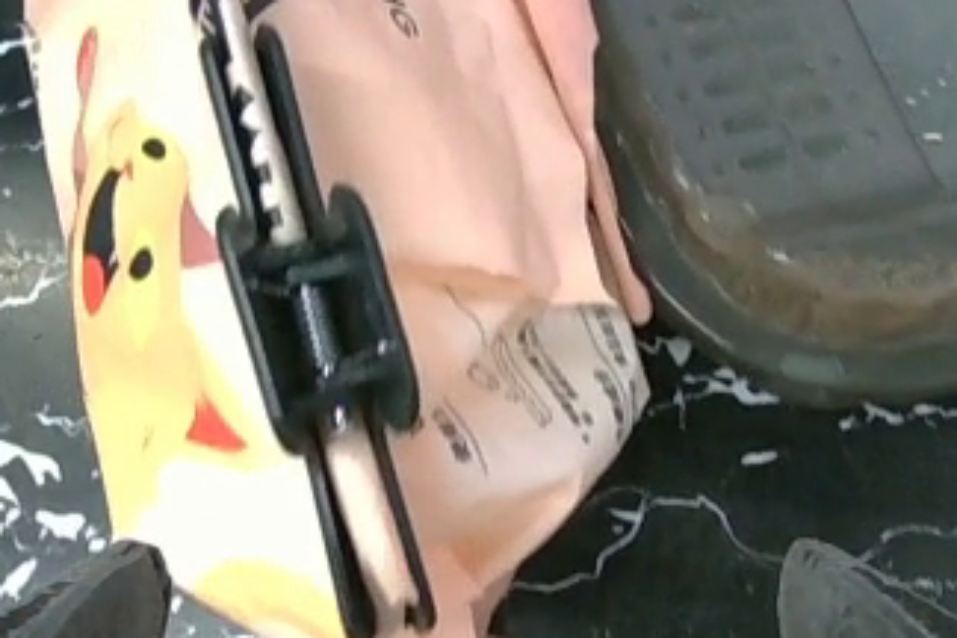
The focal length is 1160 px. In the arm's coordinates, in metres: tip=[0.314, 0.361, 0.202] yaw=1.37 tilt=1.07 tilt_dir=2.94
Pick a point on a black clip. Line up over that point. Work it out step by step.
Black clip: pixel (317, 305)
Spot straight below the gripper: (487, 626)
Error right in the image ≈ -0.024 m
Error up in the image ≈ 0.041 m
Image right, in the arm's axes = (cos(yaw), sin(yaw)) = (cos(1.37), sin(1.37)) = (0.199, 0.980)
Image up, in the arm's axes = (-sin(yaw), cos(yaw)) = (-0.980, 0.199)
Move = error right · image right + error up · image up = -0.024 · (0.199, 0.980) + 0.041 · (-0.980, 0.199) = (-0.045, -0.015) m
New position = tip + move = (0.314, 0.361) + (-0.045, -0.015) = (0.269, 0.346) m
Distance to move = √((-0.045)² + (-0.015)²) = 0.047 m
Lined up to begin with (within 0.02 m)? 0.047 ≥ 0.02, so no
